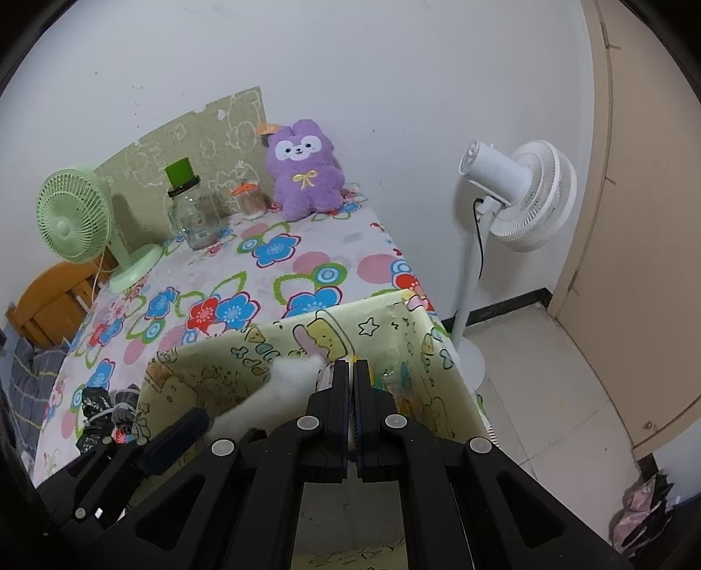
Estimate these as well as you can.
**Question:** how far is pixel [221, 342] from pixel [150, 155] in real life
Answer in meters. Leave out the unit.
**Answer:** 0.597

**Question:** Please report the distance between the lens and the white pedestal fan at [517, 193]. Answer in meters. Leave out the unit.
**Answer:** 0.472

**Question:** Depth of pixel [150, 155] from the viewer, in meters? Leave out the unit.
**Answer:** 0.437

